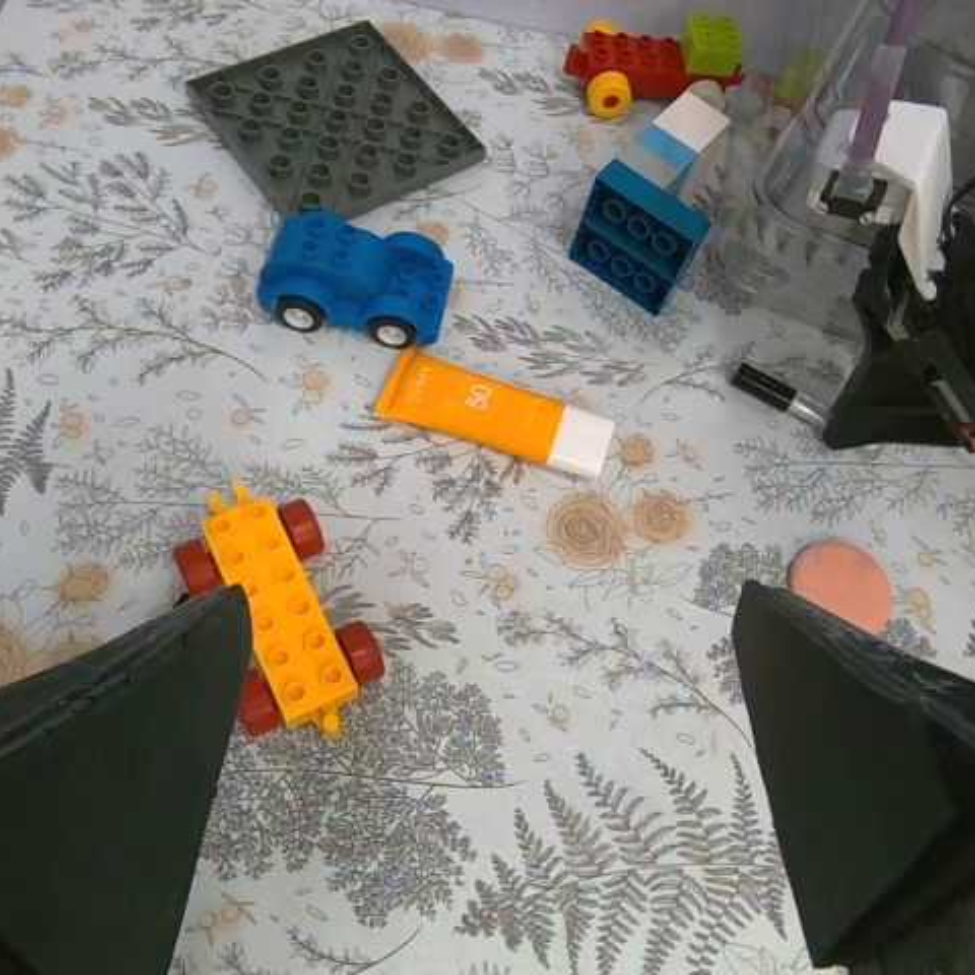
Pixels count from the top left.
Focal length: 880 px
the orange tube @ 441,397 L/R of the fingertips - left
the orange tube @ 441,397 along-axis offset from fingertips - 23.8 centimeters
